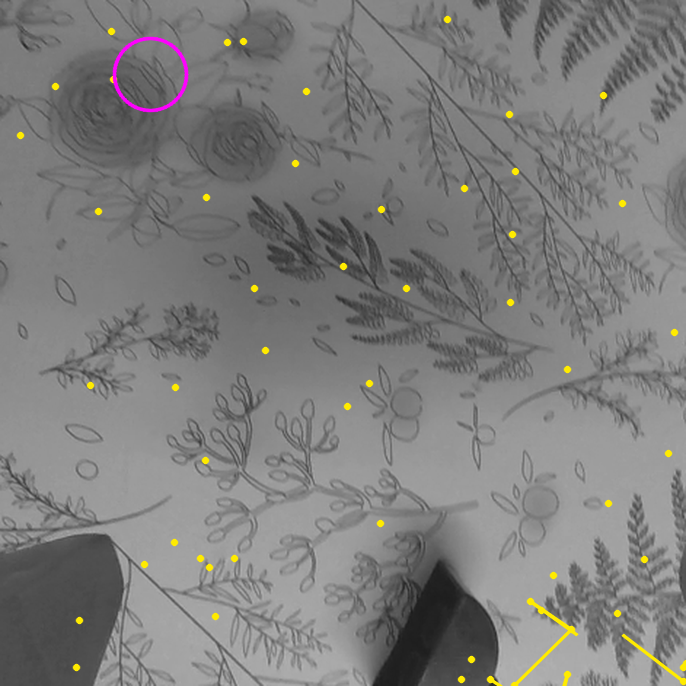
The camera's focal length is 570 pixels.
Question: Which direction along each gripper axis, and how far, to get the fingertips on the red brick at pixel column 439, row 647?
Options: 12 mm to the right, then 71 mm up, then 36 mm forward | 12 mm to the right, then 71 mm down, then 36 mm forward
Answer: 12 mm to the right, then 71 mm down, then 36 mm forward

